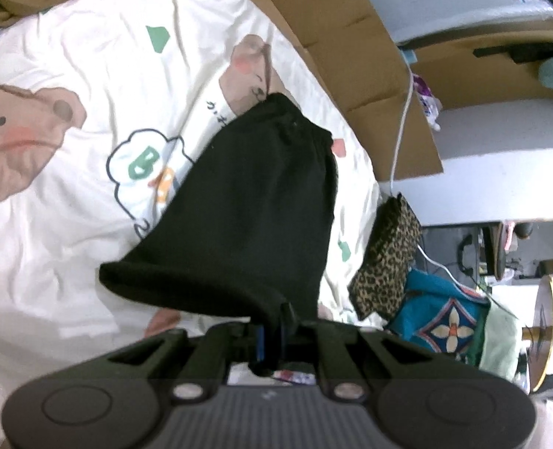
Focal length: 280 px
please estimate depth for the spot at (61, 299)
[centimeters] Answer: 20.9
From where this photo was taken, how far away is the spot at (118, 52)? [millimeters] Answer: 269
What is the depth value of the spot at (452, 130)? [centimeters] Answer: 71.0
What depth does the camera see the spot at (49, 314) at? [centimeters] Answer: 19.6
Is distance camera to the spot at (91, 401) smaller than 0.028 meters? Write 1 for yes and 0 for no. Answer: 0
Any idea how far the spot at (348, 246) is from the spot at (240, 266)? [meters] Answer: 0.315
